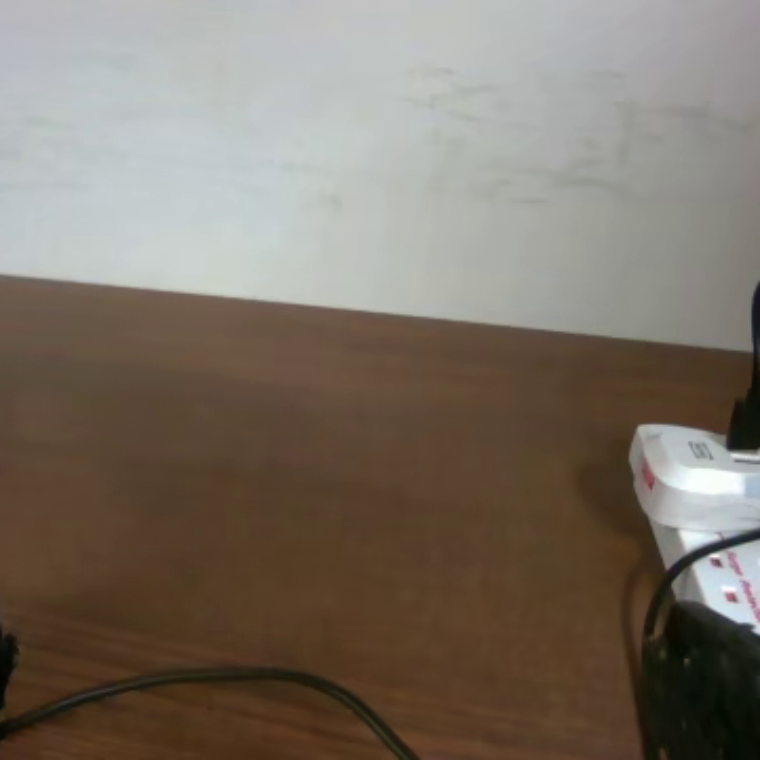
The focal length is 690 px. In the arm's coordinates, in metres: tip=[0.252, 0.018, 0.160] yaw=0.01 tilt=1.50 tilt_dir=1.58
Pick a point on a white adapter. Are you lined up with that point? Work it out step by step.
White adapter: at (714, 469)
Spot straight below the gripper: below the picture
Gap right in the picture ≈ 0.189 m
Gap up in the picture ≈ 0.209 m
Picture right, in the arm's axes = (cos(yaw), sin(yaw)) = (cos(0.01), sin(0.01)) = (1.000, 0.010)
Picture up, in the arm's axes = (-sin(yaw), cos(yaw)) = (-0.010, 1.000)
Move = gap right × picture right + gap up × picture up = 0.189 × (1.000, 0.010) + 0.209 × (-0.010, 1.000) = (0.187, 0.211) m
New position = tip + move = (0.252, 0.018) + (0.187, 0.211) = (0.439, 0.229) m
Length of the move = √(0.187² + 0.211²) = 0.282 m
Lined up (within 0.02 m)? 0.282 ≥ 0.02, so no
